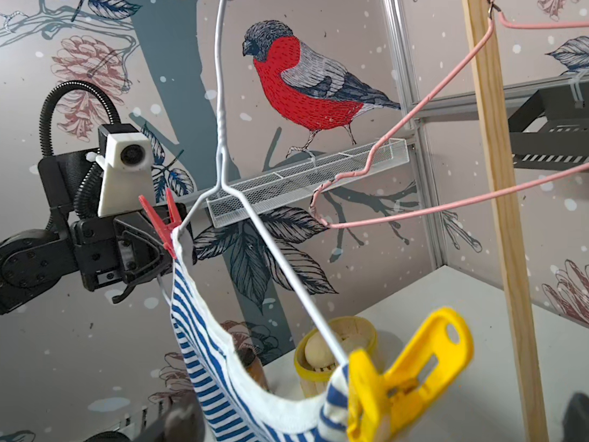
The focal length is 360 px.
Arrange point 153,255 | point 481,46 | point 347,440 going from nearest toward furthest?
point 347,440, point 481,46, point 153,255

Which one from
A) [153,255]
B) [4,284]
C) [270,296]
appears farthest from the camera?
[270,296]

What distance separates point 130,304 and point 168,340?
104mm

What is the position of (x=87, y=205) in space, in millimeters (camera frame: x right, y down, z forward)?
(-207, -17, 441)

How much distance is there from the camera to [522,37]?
57.0cm

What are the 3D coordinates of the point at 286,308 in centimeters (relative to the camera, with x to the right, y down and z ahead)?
(-0.8, 19.6, 91.8)

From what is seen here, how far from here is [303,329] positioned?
37.00 inches

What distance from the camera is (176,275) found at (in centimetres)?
32.6

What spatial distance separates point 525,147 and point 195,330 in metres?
0.459

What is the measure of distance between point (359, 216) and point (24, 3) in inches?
28.39

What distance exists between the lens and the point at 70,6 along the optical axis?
2.352ft

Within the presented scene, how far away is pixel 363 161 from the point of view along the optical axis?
2.799ft

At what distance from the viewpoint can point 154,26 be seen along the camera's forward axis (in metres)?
0.751

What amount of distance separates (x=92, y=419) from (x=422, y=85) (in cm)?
98.0

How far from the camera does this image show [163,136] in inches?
31.08

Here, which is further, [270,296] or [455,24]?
[270,296]

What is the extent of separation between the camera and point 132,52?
0.752 metres

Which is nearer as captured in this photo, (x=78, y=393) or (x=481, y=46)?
(x=481, y=46)

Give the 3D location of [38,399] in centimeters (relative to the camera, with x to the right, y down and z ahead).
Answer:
(-45.3, 30.5, 81.6)

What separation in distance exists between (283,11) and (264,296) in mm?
601

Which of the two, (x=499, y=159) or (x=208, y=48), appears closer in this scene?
(x=499, y=159)

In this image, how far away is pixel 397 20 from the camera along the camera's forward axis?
83.8 cm

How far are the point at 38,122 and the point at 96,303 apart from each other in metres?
0.320
